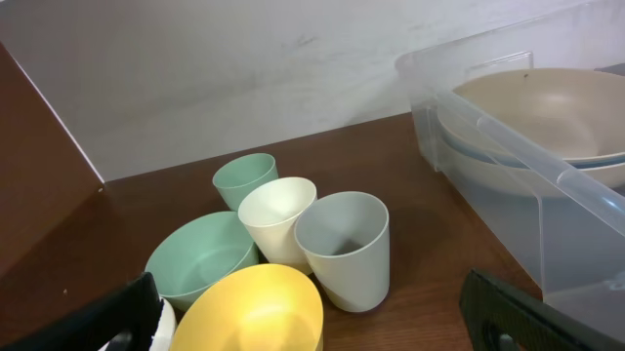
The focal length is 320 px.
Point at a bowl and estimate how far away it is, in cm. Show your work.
Position in the image: (257, 312)
Opposite edges: (191, 307), (321, 307)
Size in pixels = 321 − 191 = 130 px
True size ≈ 10.8 cm
Distance = focal length × true size / size in pixels = 320 × 10.8 / 130 = 26.6 cm
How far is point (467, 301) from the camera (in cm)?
9.3
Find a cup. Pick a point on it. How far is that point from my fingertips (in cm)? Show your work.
Where the fingertips would meet: at (310, 288), depth ≈ 9.5 cm
Cup: at (342, 228), depth ≈ 29.4 cm
Forward = object depth − fingertip depth = 29.4 − 9.5 = 19.9 cm
Right of the fingertips ≈ 2.7 cm
Down from the fingertips ≈ 1.5 cm
Distance = √(forward² + right² + down²) = √(19.9² + 2.7² + 1.5²) = 20.1 cm
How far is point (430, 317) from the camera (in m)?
0.25
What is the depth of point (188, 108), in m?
0.62
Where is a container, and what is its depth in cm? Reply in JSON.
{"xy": [576, 42], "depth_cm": 42.1}
